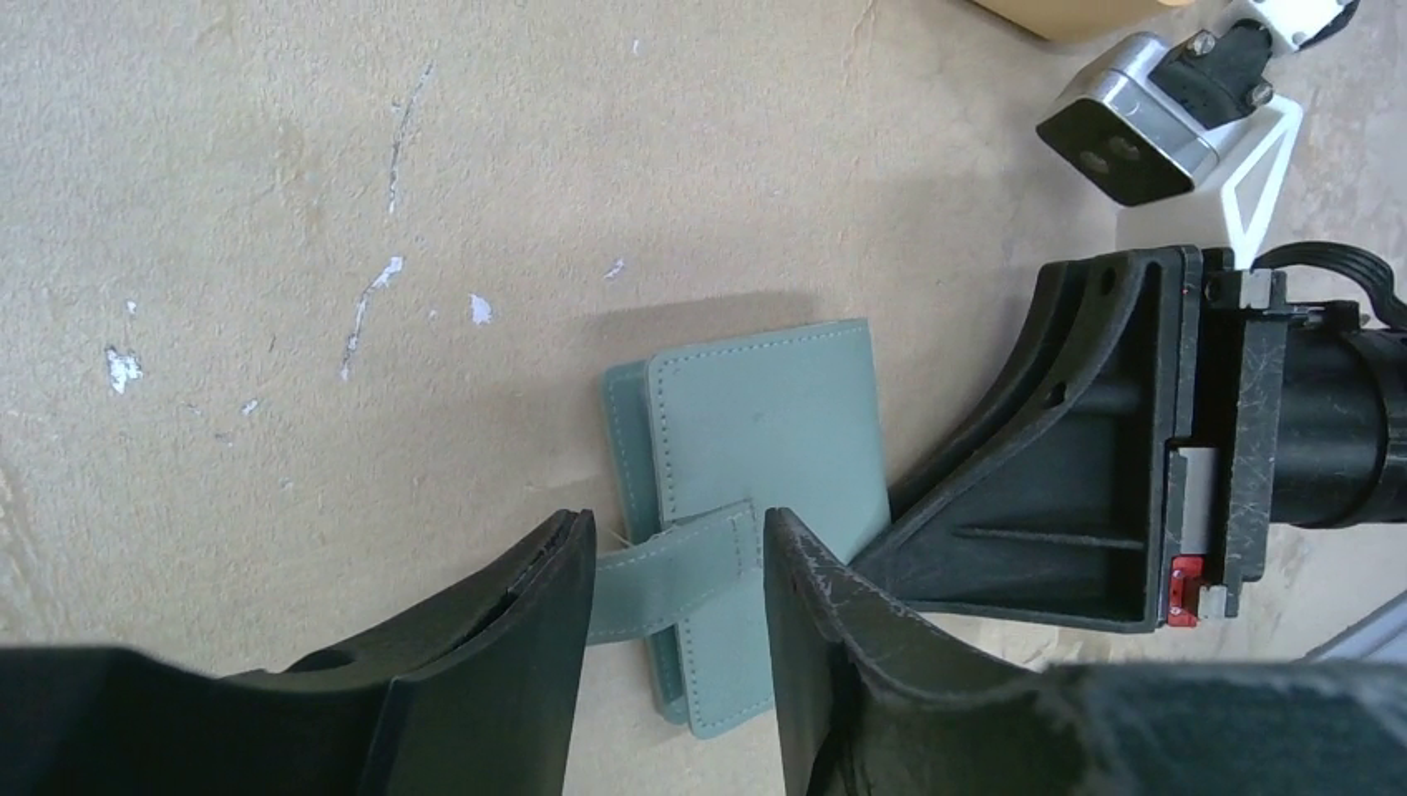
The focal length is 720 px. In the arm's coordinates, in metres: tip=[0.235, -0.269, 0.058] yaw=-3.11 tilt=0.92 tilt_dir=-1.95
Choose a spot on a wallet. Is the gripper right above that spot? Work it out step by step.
Wallet: at (740, 415)
Spot straight below the gripper: (614, 501)
Error right in the image ≈ 0.029 m
Error up in the image ≈ 0.021 m
Image right, in the arm's axes = (cos(yaw), sin(yaw)) = (cos(-3.11), sin(-3.11)) = (-1.000, -0.032)
Image up, in the arm's axes = (-sin(yaw), cos(yaw)) = (0.032, -1.000)
Move = error right × image right + error up × image up = 0.029 × (-1.000, -0.032) + 0.021 × (0.032, -1.000) = (-0.028, -0.022) m
Goal = tip + move = (0.235, -0.269) + (-0.028, -0.022) = (0.207, -0.291) m
Distance to move = √((-0.028)² + (-0.022)²) = 0.036 m
Lined up (within 0.02 m)? 0.036 ≥ 0.02, so no
